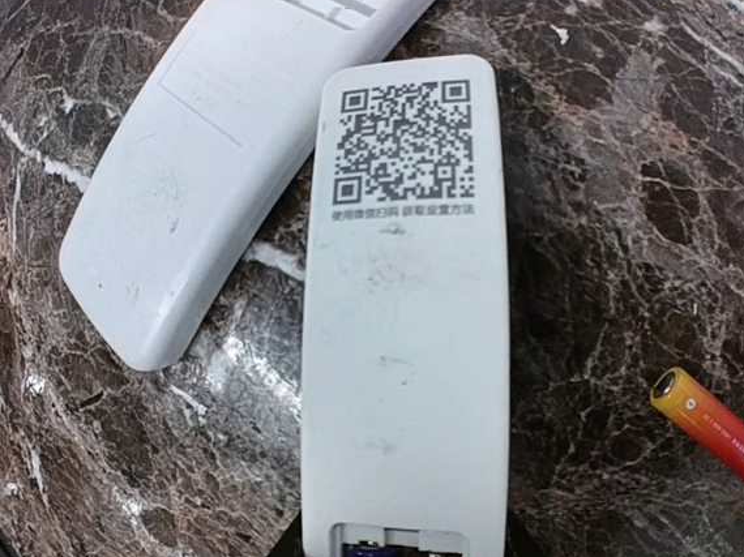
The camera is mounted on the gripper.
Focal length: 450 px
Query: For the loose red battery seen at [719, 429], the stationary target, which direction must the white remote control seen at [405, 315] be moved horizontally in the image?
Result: right
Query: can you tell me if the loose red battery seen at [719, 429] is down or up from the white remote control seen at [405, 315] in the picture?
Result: down
